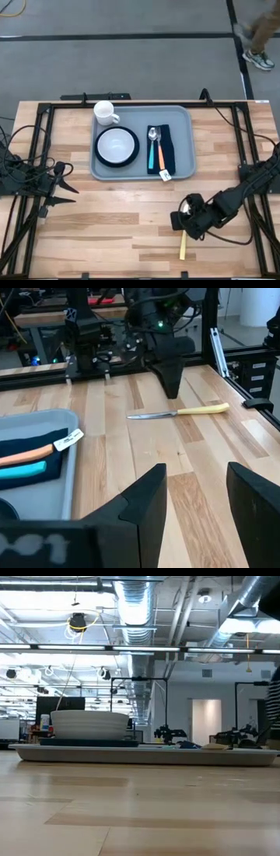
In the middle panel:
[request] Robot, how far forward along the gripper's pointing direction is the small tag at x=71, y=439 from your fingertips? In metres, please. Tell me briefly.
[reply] 0.302 m or so.
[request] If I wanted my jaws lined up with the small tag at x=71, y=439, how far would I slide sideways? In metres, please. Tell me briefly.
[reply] Approximately 0.190 m to the left.
